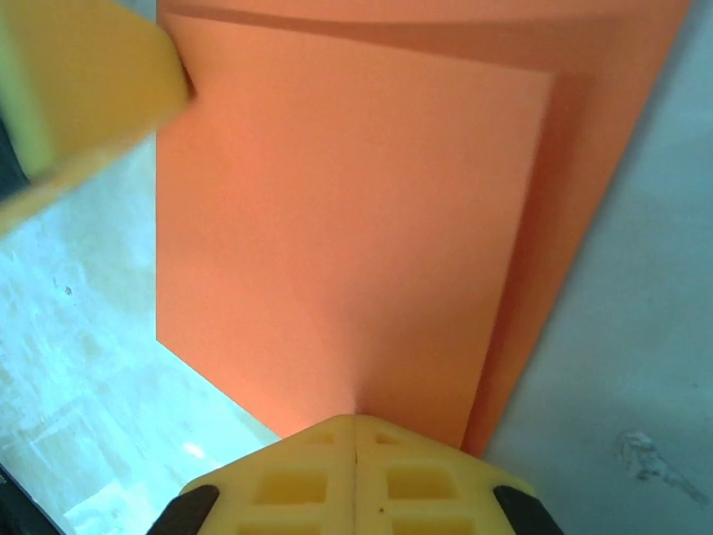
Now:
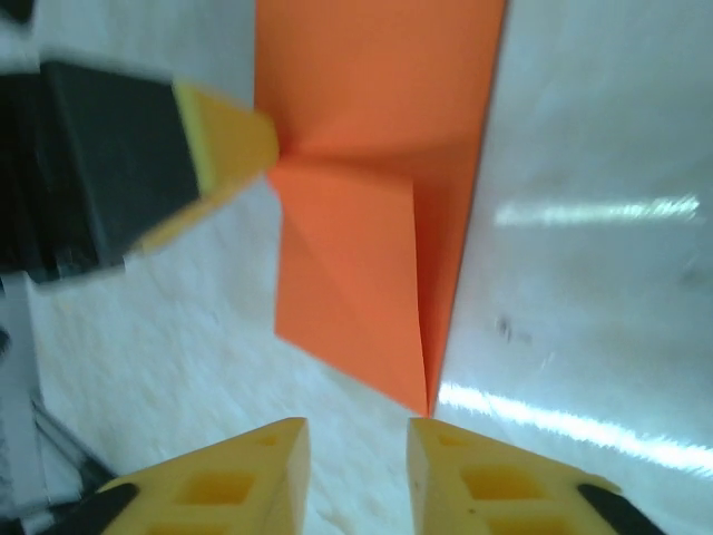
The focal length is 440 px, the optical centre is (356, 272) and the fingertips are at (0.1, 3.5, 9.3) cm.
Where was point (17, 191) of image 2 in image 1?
out of view
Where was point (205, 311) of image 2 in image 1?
[57, 282]
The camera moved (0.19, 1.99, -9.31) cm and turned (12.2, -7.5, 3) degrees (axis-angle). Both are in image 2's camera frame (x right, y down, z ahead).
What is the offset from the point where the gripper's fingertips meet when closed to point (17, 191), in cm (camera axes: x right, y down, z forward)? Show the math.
Match in image 1: out of view, so can't triangulate
Estimated depth ≈ 11.7 cm
Right of the camera ≈ -9.2 cm
Down from the camera ≈ -2.2 cm
From the fingertips = (right, down, depth) − fingertips = (-9.2, -2.2, 11.7) − (0.1, 3.5, 9.3) = (-9.3, -5.7, 2.4) cm
Between the fingers? no
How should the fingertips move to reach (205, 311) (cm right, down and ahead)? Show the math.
Match in image 1: (57, 282)
Lens distortion: small
Without the rotation = (57, 282) rotated by (-12.2, 7.5, -3) degrees = (131, 387)
Disparity in y = 387 − 311 = 76 px
Pixels from centre = 387 − 272 = 115 px
Depth = (focal length × move down − pixels from centre × move ahead) ÷ disparity = (440 × 1.99 − 115 × (-9.31)) ÷ 76 = (875.6 − (-1070.65)) ÷ 76 = 1946.25 ÷ 76 = 25.6 cm
Right of the camera = (x − centre x) × depth ÷ focal length = (205 − 356) × 25.6 ÷ 440 = -8.8 cm
Down from the camera = (y − centre y) × depth ÷ focal length = (311 − 272) × 25.6 ÷ 440 = 2.3 cm
From the fingertips = (right, down, depth) − fingertips = (-8.8, 2.3, 25.6) − (0.1, 3.5, 9.3) = (-8.9, -1.2, 16.3) cm
Between the fingers? no
